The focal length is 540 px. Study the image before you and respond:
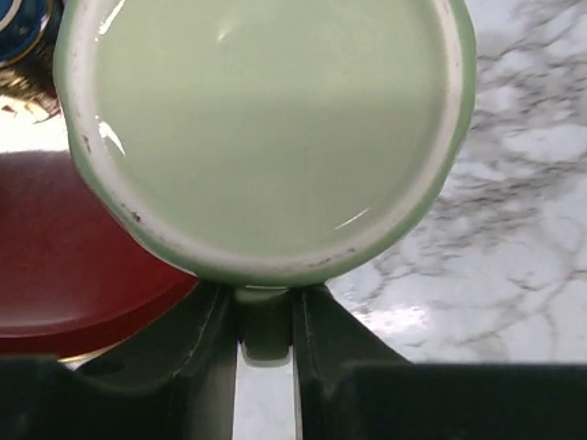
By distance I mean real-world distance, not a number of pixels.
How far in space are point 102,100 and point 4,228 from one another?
0.227 meters

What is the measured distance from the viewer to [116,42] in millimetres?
90

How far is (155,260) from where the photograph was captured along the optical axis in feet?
0.991

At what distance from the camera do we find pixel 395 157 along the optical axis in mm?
97

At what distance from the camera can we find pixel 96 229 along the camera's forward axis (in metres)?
0.294

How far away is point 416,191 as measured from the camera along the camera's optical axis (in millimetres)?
99

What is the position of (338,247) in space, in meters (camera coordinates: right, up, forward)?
(0.008, -0.005, 0.100)

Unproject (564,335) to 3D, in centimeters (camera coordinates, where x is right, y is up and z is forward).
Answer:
(19.3, -8.2, 38.1)

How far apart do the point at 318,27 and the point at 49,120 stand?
0.235m

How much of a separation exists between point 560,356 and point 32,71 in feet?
1.251

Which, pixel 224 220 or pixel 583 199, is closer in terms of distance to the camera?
pixel 224 220

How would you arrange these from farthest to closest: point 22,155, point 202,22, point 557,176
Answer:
point 557,176
point 22,155
point 202,22

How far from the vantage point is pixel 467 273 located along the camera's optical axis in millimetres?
358

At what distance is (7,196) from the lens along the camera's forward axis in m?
0.281

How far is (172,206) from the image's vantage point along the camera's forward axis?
3.84 inches

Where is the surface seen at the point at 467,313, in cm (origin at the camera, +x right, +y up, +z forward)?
(11.7, -6.3, 36.0)

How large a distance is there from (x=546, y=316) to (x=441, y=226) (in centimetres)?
10.6

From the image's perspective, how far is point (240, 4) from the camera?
8.9 centimetres

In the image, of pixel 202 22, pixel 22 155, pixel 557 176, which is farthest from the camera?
pixel 557 176

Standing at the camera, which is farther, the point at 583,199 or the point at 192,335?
the point at 583,199

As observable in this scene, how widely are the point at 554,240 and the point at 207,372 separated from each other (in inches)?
14.13

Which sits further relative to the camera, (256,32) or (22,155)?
(22,155)

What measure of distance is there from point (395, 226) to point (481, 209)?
278 millimetres
